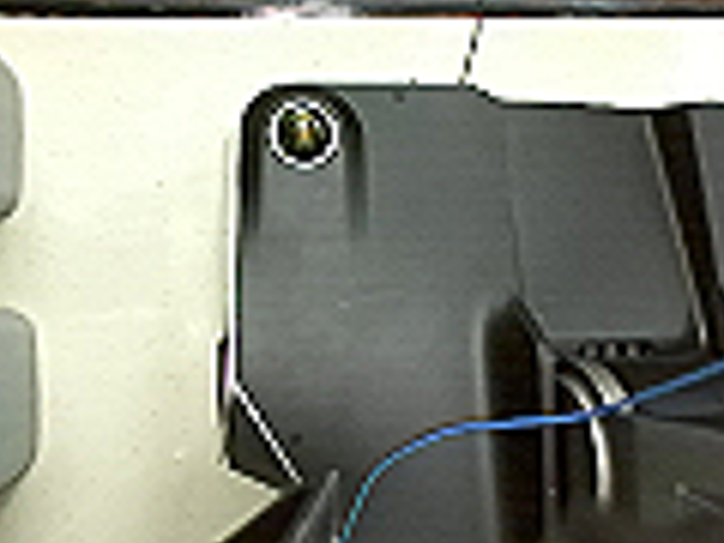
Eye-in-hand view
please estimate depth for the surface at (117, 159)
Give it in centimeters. around 72.8cm
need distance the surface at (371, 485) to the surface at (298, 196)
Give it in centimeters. around 22.5cm
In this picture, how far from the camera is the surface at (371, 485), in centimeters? around 39.7cm
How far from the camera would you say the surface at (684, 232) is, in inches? around 19.5in
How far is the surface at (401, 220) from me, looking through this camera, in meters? around 0.443m
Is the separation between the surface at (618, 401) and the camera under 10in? no
